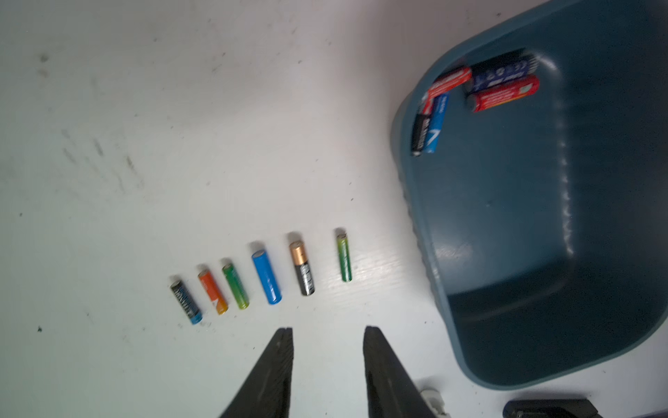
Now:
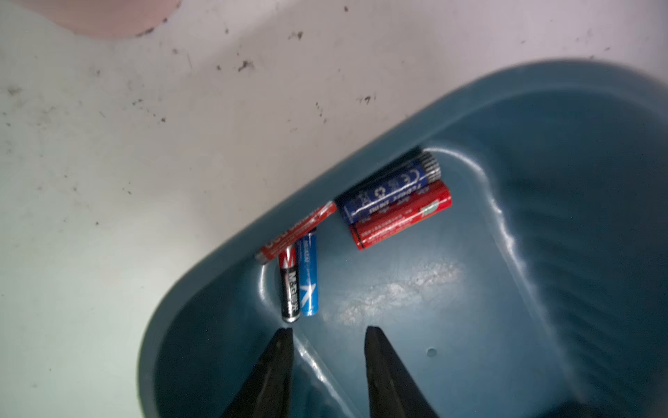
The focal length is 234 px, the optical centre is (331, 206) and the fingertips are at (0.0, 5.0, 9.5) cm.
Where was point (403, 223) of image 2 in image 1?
[507, 96]
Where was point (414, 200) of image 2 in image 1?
[516, 83]
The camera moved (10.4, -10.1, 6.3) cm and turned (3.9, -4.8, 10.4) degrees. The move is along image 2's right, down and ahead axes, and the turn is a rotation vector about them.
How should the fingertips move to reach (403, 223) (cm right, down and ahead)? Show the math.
Match in image 1: (507, 96)
Lens distortion: small, but non-square pixels can throw off triangulation
Depth ≈ 10.9 cm
Right of the camera = (x - centre x) · depth / focal length = (403 - 331) · 10.9 / 234 = 3.4 cm
Down from the camera = (y - centre y) · depth / focal length = (223 - 206) · 10.9 / 234 = 0.8 cm
From the fingertips = (right, down, depth) - fingertips = (3.4, 0.8, 10.9) - (0.0, 5.0, 9.5) = (3.4, -4.2, 1.4) cm
Between the fingers? no
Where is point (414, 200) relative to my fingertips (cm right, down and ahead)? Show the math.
Match in image 1: (516, 83)
Lens distortion: small, but non-square pixels can throw off triangulation
Depth ≈ 10.7 cm
Right of the camera = (x - centre x) · depth / focal length = (414 - 331) · 10.7 / 234 = 3.8 cm
Down from the camera = (y - centre y) · depth / focal length = (200 - 206) · 10.7 / 234 = -0.3 cm
From the fingertips = (right, down, depth) - fingertips = (3.8, -0.3, 10.7) - (0.0, 5.0, 9.5) = (3.8, -5.3, 1.2) cm
Between the fingers? no
